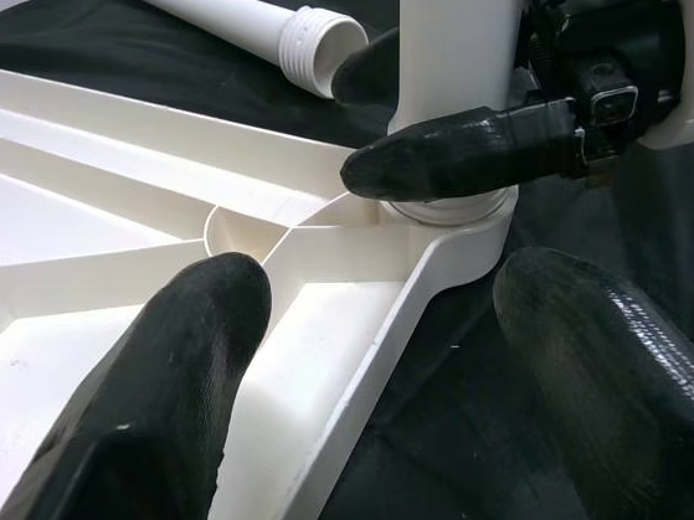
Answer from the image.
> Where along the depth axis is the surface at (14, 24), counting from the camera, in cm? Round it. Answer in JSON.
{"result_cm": 41}
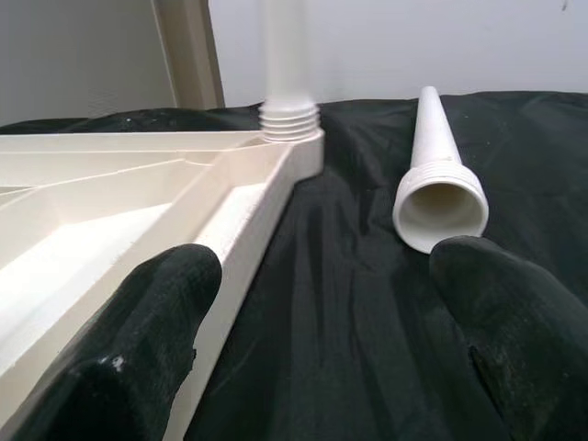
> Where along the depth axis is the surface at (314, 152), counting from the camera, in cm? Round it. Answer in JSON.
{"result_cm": 27}
